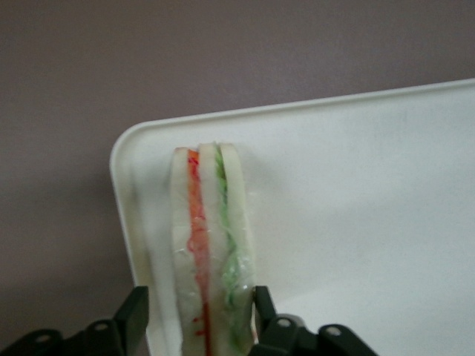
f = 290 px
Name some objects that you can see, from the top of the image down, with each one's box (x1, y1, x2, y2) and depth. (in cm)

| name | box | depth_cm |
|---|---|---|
| white tray | [111, 79, 475, 356] | 24.5 |
| wrapped sandwich | [171, 144, 255, 356] | 14.9 |

